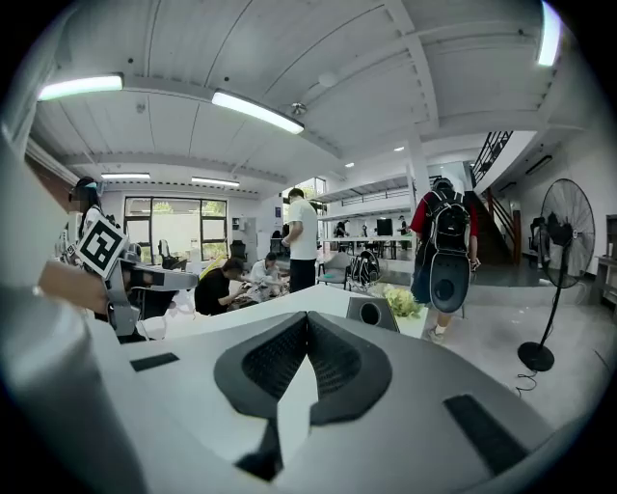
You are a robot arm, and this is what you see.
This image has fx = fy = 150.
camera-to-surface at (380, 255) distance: 14.6 ft
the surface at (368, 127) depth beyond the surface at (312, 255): 1.6 ft
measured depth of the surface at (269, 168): 11.5 ft
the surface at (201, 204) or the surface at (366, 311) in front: the surface at (366, 311)
